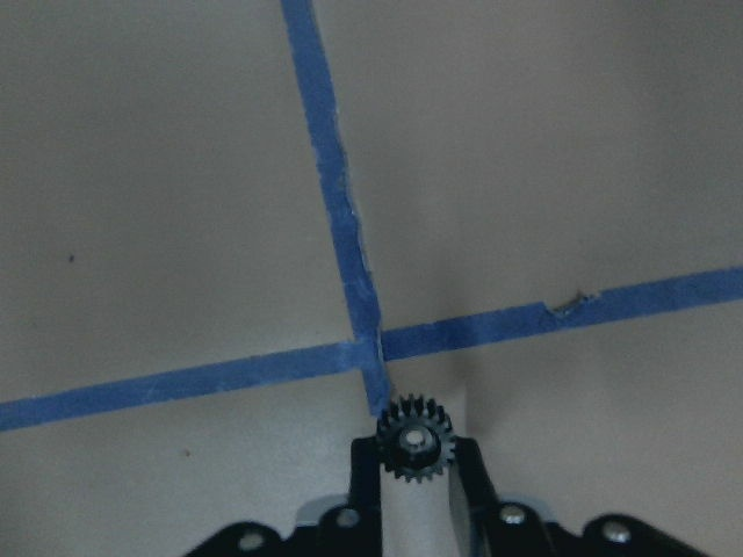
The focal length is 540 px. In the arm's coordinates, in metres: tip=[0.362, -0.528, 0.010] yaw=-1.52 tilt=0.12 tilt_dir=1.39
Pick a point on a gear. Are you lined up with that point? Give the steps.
Gear: at (416, 441)
Spot straight below the gripper: (413, 472)
Error right in the picture ≈ 0.001 m
Error up in the picture ≈ 0.012 m
Picture right, in the arm's axes = (cos(yaw), sin(yaw)) = (cos(-1.52), sin(-1.52)) = (0.051, -0.999)
Picture up, in the arm's axes = (-sin(yaw), cos(yaw)) = (0.999, 0.051)
Move = error right × picture right + error up × picture up = 0.001 × (0.051, -0.999) + 0.012 × (0.999, 0.051) = (0.012, 0.000) m
Goal = tip + move = (0.362, -0.528) + (0.012, 0.000) = (0.374, -0.528) m
Length of the move = √(0.012² + 0.000²) = 0.012 m
Lined up (within 0.02 m)? 0.012 < 0.02, so yes
